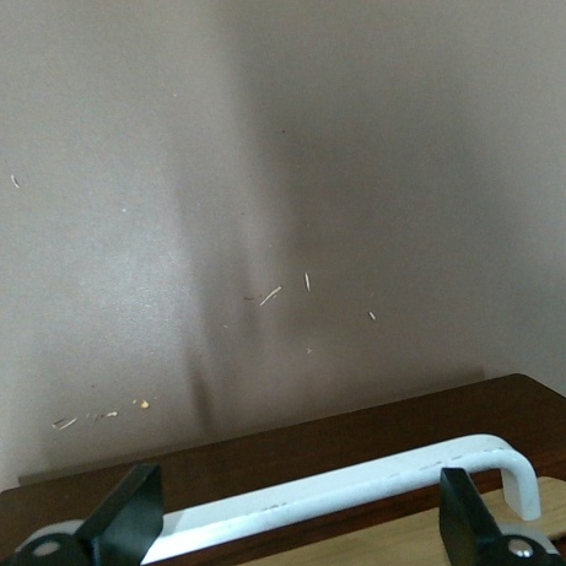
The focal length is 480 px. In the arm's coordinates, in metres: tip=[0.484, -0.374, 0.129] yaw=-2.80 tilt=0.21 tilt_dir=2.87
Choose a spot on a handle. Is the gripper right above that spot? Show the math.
Handle: at (364, 491)
Spot straight below the gripper: (300, 479)
Error right in the image ~ 0.021 m
Error up in the image ~ -0.002 m
Image right, in the arm's axes = (cos(yaw), sin(yaw)) = (cos(-2.80), sin(-2.80)) = (-0.942, -0.335)
Image up, in the arm's axes = (-sin(yaw), cos(yaw)) = (0.335, -0.942)
Move = error right * image right + error up * image up = 0.021 * (-0.942, -0.335) + (-0.002) * (0.335, -0.942) = (-0.020, -0.005) m
Target = tip + move = (0.484, -0.374) + (-0.020, -0.005) = (0.464, -0.379) m
Length of the move = sqrt((-0.020)**2 + (-0.005)**2) = 0.021 m
Lined up (within 0.02 m)? 0.021 >= 0.02, so no
